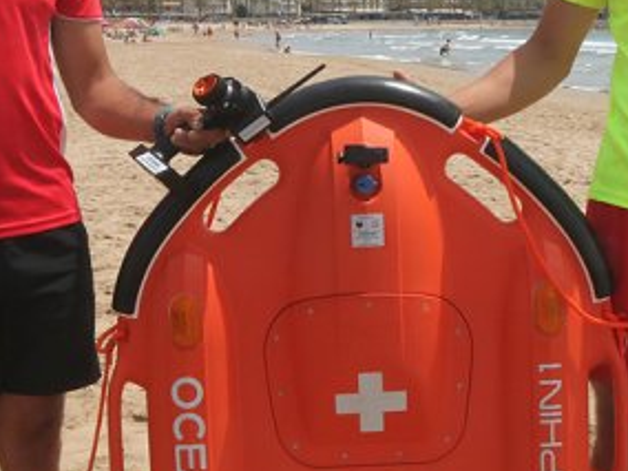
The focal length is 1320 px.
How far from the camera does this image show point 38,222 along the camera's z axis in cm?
296

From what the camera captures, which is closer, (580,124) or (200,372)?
(200,372)

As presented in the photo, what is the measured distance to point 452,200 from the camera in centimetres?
270

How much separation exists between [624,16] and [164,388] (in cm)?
127

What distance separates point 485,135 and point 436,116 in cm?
11

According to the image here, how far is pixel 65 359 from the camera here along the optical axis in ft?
9.93

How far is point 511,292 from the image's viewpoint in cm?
272

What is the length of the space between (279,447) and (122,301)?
0.44 meters

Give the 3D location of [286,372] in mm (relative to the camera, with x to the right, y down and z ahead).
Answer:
(-54, 282, 2748)

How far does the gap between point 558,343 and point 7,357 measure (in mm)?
1222

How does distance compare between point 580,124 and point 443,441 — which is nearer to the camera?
point 443,441

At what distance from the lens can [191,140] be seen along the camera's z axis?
2778 millimetres

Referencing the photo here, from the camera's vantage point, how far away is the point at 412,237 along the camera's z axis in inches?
105

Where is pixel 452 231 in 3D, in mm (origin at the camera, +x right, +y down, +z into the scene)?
(287, -9, 2718)

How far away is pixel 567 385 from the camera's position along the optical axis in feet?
8.84

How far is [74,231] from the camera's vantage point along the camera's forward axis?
306 cm

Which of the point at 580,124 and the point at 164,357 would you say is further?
the point at 580,124

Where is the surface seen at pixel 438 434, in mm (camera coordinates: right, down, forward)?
(262, 416, 2752)

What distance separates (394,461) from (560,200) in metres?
0.64

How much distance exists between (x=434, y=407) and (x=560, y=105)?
902 inches

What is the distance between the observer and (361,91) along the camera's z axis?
2666 mm
